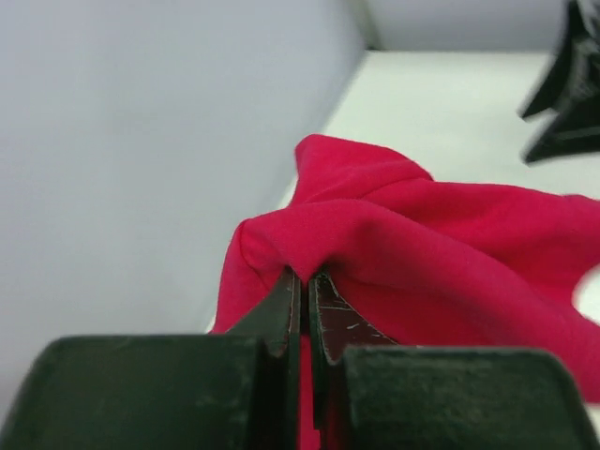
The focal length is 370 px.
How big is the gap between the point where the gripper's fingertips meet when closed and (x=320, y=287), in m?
0.036

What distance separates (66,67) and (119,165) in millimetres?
146

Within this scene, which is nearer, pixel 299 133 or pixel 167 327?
pixel 167 327

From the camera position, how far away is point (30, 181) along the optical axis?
481 millimetres

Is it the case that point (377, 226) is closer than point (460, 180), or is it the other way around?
point (377, 226)

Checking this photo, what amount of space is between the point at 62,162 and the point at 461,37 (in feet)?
2.667

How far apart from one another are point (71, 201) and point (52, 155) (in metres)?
0.068

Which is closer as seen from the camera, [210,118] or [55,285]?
[55,285]

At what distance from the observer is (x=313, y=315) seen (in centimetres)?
9.3

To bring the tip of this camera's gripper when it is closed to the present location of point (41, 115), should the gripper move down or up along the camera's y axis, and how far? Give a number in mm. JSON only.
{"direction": "up", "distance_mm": 162}

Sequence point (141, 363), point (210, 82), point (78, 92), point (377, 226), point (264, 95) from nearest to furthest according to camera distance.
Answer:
point (141, 363)
point (377, 226)
point (78, 92)
point (210, 82)
point (264, 95)

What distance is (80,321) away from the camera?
0.579 metres

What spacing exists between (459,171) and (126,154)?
1.838 feet

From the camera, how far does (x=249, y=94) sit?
0.707m

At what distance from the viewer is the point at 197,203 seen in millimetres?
685

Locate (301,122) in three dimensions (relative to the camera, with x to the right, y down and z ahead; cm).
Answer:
(-0.8, -23.4, 83.0)

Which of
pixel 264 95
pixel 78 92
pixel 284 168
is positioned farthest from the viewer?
pixel 284 168

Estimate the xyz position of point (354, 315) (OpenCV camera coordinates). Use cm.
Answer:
(1.2, 2.2, 9.1)

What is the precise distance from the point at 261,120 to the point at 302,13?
24.0 cm

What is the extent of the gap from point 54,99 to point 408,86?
25.81 inches

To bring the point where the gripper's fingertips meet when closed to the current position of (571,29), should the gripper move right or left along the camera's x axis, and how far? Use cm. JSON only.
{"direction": "right", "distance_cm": 26.1}

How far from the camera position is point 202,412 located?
3.0cm

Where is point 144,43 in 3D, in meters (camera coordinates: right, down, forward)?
(-0.240, -0.273, 0.543)

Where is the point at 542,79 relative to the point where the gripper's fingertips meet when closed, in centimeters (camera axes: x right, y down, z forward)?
(25.9, -17.9, 24.6)

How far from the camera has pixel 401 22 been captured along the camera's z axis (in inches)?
33.42

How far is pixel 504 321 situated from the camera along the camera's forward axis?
5.63 inches

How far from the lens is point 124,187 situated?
575 millimetres
